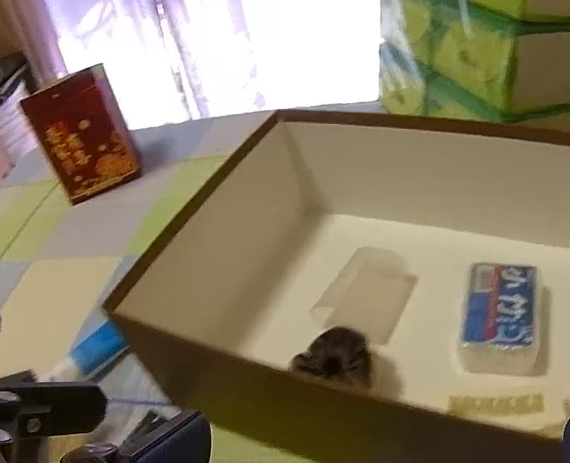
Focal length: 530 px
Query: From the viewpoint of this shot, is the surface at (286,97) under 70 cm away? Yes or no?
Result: No.
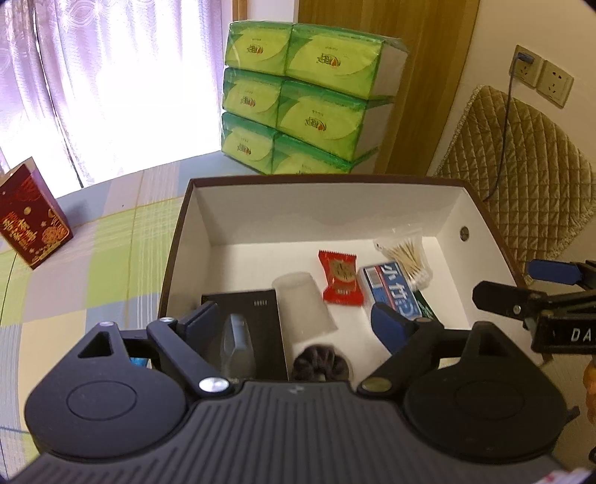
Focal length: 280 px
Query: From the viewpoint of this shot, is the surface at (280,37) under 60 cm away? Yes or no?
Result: Yes.
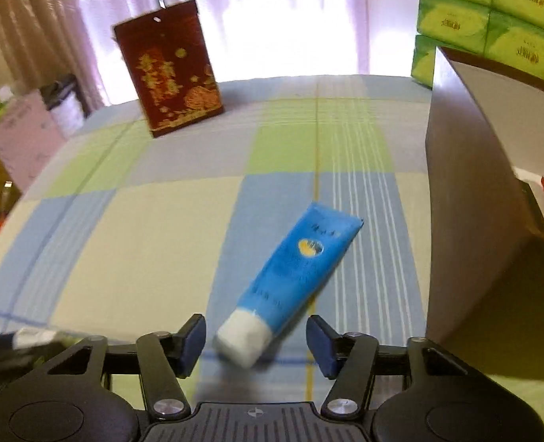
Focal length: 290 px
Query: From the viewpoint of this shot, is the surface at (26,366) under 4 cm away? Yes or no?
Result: No.
